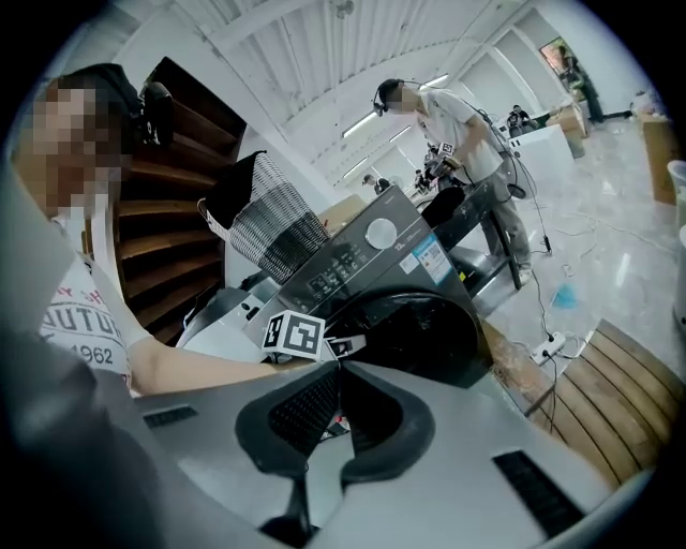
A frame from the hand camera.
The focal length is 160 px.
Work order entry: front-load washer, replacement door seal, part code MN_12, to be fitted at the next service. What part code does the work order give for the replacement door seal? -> The work order gives the part code MN_12.
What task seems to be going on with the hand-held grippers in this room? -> People seem to be using the grippers to practise or record handling household items, such as doing laundry.
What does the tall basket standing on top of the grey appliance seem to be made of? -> It seems to be made of a woven material, such as wicker or plastic strips.
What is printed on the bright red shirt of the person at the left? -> The shirt at the left is white, not red, and the number 1962 can be read on it.
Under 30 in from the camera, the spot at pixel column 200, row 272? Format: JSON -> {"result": false}
